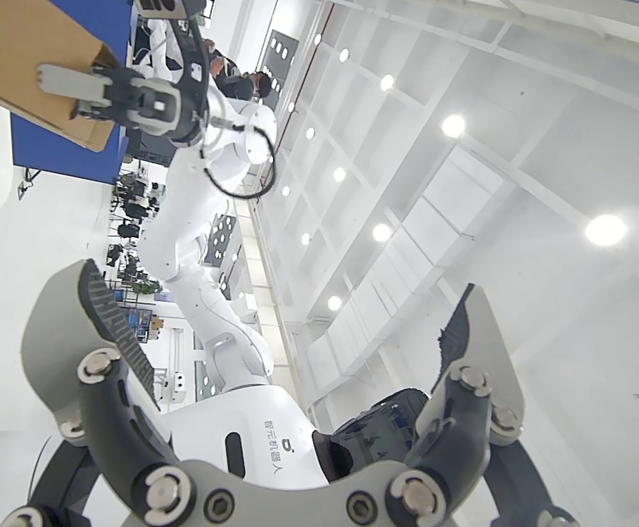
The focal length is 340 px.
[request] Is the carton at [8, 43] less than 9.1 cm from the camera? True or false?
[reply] False
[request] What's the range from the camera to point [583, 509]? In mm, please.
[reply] That's 3692 mm.
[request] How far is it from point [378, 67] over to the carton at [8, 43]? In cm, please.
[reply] Somewhere around 775.2 cm.
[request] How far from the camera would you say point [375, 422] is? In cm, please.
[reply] 65.3 cm or so.
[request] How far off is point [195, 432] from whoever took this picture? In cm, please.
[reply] That's 49.4 cm.
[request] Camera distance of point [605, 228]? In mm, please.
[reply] 3950 mm.
